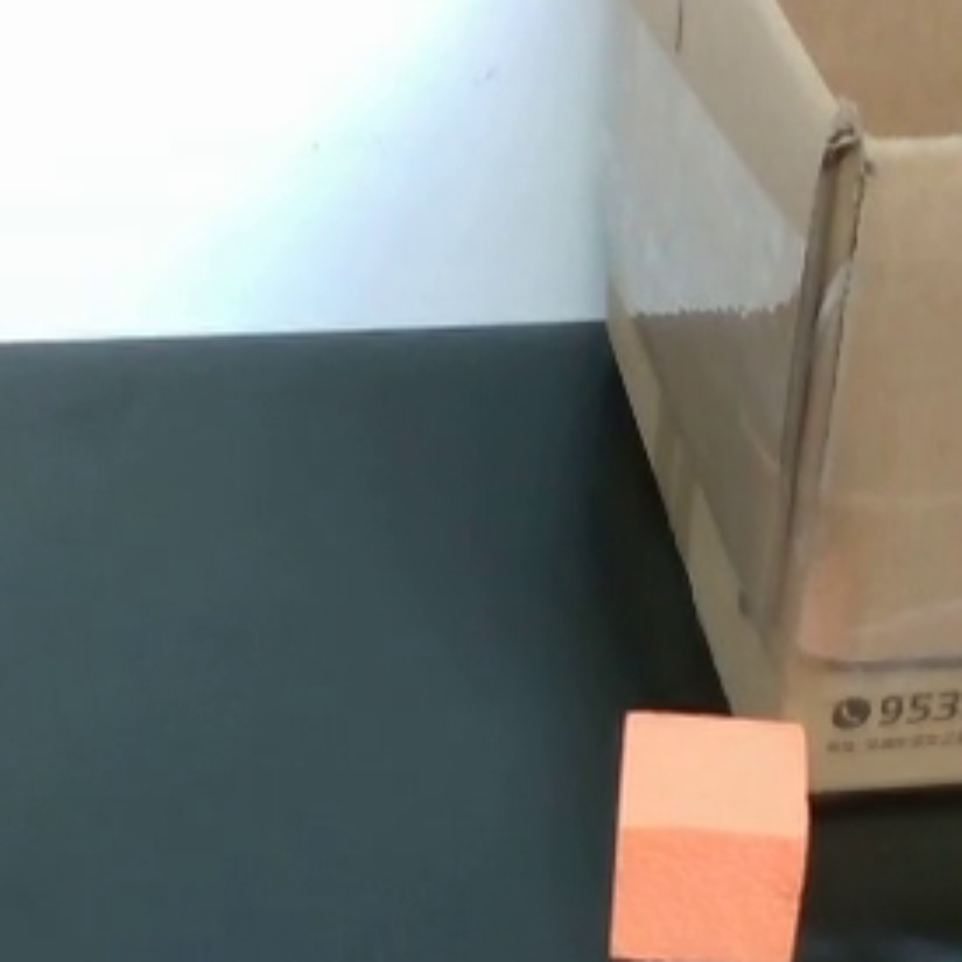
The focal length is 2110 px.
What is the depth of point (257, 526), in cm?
55.9
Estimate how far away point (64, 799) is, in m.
0.473
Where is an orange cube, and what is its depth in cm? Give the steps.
Pixel: (708, 890)
Edge pixels: (613, 890), (798, 903)
Apparent span = √((798 − 613)² + (903 − 890)²) = 185 px
Physical span ≈ 3.6 cm
Depth = focal length × physical span / apparent span = 2110 × 3.6 / 185 = 41.1 cm
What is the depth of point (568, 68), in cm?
60.7
